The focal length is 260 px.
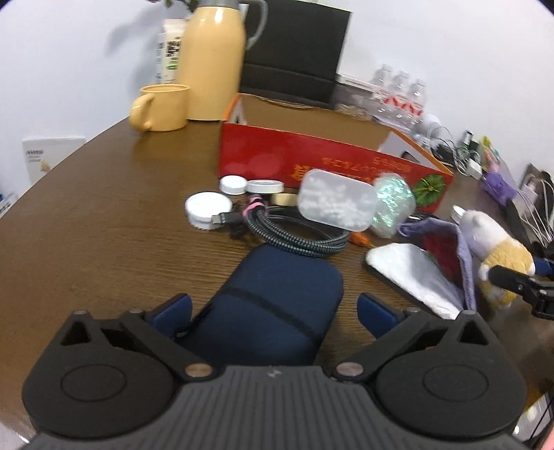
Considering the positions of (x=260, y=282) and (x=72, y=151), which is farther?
(x=72, y=151)

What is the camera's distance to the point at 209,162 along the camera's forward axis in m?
0.34

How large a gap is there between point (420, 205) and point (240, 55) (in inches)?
17.38

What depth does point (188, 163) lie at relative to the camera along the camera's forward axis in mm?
324

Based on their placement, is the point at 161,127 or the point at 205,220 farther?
the point at 161,127

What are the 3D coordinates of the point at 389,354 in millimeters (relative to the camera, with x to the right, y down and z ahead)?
(34, 36, 65)

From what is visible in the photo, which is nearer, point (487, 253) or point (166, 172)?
point (487, 253)

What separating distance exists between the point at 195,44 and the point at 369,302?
510 millimetres

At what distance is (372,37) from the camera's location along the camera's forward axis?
1.834ft

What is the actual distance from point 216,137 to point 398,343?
421 mm

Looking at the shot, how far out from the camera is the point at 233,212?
0.23 meters

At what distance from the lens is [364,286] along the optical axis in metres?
0.21

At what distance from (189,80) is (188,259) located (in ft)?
1.32

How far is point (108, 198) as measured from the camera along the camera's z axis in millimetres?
237

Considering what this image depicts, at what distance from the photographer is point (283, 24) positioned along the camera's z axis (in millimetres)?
478

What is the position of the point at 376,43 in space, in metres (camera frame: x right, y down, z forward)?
(0.301, -0.554, 0.571)

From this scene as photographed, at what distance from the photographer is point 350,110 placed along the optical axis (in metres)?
0.59
